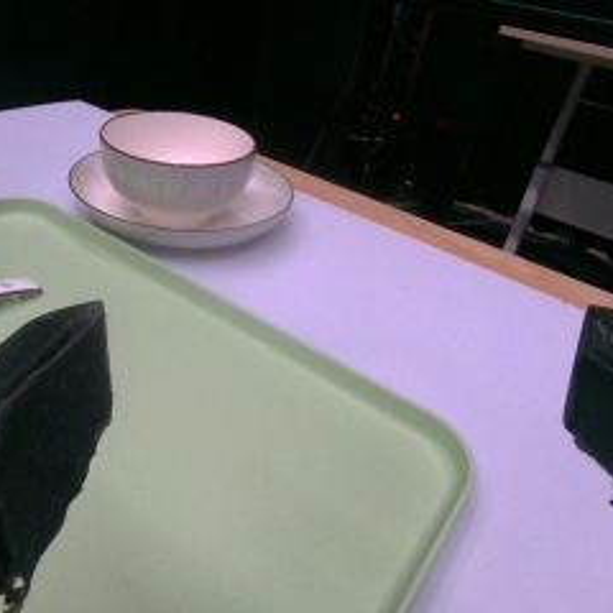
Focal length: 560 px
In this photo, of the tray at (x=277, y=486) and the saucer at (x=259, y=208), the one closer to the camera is the tray.
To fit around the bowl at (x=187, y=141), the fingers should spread 10 centimeters.
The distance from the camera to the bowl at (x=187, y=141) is 46 centimeters.
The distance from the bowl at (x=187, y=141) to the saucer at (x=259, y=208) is 8 centimeters.
